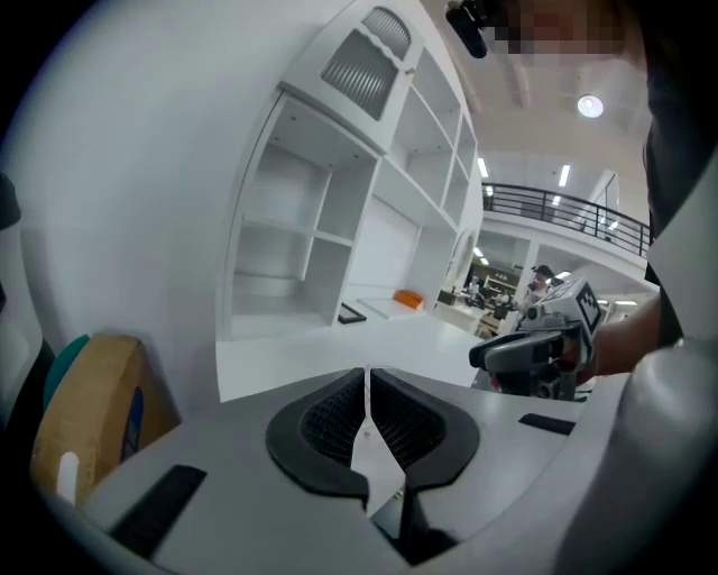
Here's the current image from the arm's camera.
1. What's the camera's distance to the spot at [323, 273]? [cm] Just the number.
51.0
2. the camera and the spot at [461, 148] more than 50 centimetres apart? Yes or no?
Yes.
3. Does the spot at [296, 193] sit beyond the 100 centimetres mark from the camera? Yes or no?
No.
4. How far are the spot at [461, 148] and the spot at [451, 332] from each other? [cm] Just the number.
110.8
